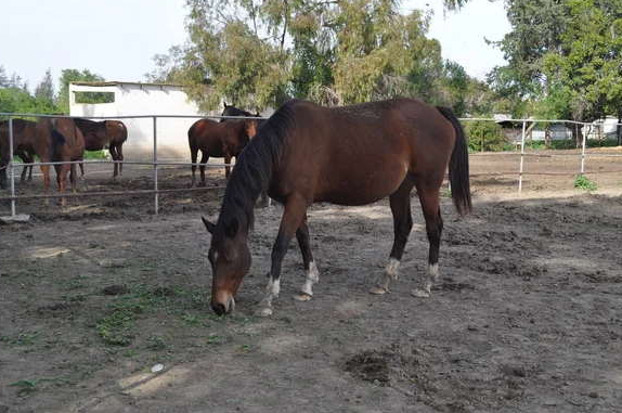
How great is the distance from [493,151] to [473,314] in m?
27.2

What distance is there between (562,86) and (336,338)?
120ft

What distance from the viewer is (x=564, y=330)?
13.2ft

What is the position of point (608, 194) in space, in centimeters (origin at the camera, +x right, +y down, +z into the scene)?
(624, -25, 1154)

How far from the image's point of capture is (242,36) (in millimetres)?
23092

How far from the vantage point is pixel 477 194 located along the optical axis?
1171 cm

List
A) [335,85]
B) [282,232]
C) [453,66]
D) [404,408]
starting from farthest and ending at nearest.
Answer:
1. [453,66]
2. [335,85]
3. [282,232]
4. [404,408]

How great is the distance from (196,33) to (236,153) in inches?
520

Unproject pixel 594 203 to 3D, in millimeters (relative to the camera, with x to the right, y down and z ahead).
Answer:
(5354, -62, 10396)

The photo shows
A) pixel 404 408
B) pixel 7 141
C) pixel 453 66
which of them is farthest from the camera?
pixel 453 66

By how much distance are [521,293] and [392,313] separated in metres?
1.36

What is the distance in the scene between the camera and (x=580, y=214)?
9.19 meters

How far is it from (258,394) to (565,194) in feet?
34.0

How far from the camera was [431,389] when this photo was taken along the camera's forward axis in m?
3.05

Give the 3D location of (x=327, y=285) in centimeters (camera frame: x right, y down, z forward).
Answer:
(16, 75, 518)

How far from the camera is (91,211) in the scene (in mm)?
8986

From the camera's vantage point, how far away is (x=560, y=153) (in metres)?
25.8

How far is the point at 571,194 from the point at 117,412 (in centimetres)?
1106

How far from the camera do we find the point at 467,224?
27.2 ft

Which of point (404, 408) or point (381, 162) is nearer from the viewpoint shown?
point (404, 408)

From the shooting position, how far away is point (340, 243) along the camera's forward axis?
7.03 meters

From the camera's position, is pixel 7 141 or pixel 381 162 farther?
pixel 7 141
